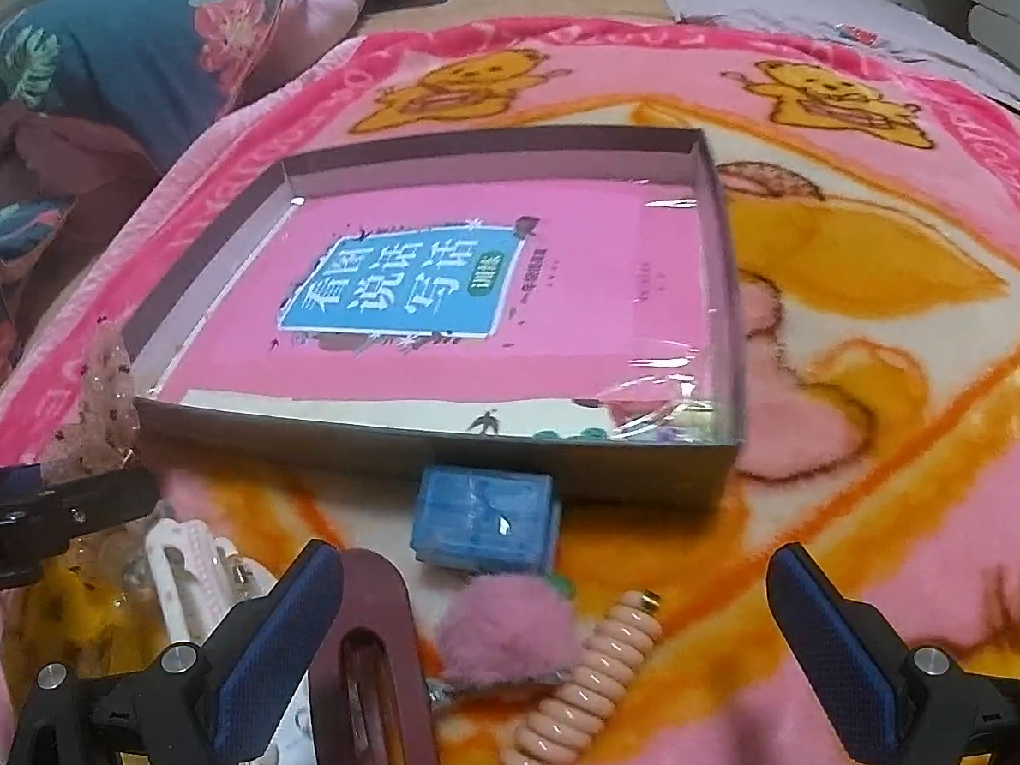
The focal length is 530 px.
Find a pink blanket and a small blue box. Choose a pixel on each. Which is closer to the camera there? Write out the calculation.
Pink blanket: at (986, 433), depth ≈ 17.5 cm
Small blue box: at (481, 522), depth ≈ 15.2 cm
Compare the depths: 15.2 < 17.5
Answer: small blue box
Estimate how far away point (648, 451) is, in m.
0.147
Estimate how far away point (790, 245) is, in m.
0.261
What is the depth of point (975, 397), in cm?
18.7
